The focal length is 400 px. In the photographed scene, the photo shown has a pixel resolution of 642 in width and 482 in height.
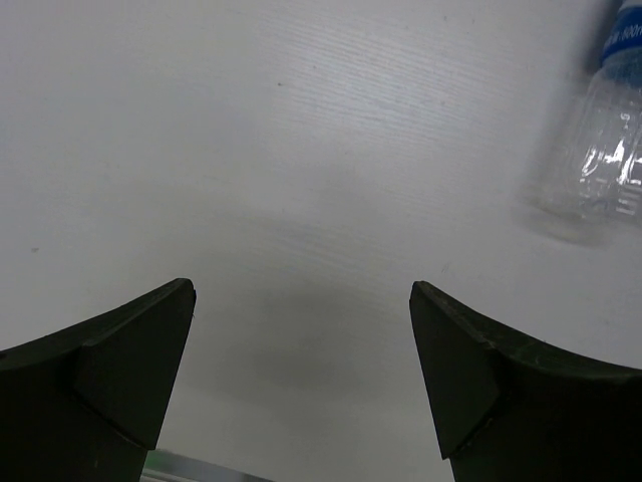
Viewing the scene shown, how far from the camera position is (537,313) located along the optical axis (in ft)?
0.92

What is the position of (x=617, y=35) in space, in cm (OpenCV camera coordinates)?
(17.6, -12.1, 22.6)

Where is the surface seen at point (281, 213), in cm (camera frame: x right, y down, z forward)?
(-2.2, -2.2, 27.6)

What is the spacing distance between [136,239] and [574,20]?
0.33 m

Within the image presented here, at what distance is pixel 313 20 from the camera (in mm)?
255

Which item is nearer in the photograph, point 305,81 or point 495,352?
point 495,352

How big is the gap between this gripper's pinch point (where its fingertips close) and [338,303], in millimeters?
139

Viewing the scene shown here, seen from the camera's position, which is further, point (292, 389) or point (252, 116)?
point (292, 389)

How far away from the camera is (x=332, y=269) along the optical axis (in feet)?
0.92

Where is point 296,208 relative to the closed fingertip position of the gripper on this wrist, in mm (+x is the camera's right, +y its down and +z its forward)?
(-6, -42, 126)

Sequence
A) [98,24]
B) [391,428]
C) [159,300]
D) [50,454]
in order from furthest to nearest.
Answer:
1. [391,428]
2. [98,24]
3. [159,300]
4. [50,454]

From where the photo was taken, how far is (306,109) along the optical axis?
264mm

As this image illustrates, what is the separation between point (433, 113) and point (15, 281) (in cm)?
32.7

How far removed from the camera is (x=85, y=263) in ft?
0.95

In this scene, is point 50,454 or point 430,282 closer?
point 50,454

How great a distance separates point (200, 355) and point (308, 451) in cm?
11.3

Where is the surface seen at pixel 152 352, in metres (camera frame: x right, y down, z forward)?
(-0.047, 0.032, 0.115)

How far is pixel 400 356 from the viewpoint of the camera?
289 mm

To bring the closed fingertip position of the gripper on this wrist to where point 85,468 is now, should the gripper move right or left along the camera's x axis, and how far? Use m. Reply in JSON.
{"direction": "left", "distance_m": 0.044}

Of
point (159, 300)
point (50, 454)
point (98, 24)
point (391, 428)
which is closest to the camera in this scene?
point (50, 454)

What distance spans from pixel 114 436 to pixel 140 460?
19 millimetres

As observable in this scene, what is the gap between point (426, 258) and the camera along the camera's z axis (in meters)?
0.28

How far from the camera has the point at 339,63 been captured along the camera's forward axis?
0.26 m

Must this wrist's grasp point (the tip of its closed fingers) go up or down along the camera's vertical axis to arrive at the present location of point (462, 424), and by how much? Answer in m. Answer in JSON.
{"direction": "down", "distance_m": 0.028}

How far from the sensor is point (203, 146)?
0.27m

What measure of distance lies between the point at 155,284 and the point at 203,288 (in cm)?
3.5

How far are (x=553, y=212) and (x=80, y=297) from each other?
345 millimetres
